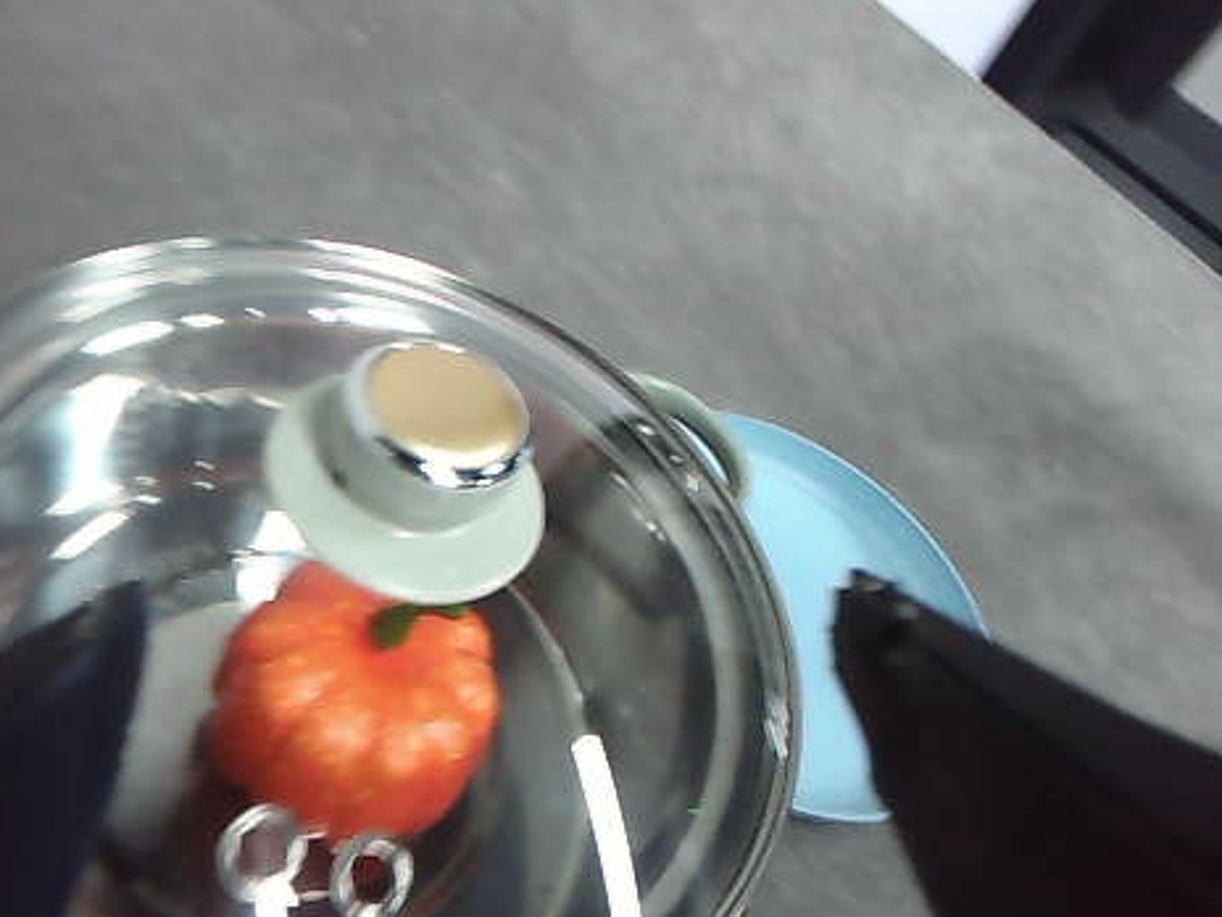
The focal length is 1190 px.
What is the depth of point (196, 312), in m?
0.37
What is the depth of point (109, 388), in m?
0.35
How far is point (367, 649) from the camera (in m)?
0.33
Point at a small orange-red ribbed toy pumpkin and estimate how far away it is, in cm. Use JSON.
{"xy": [354, 704], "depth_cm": 32.4}
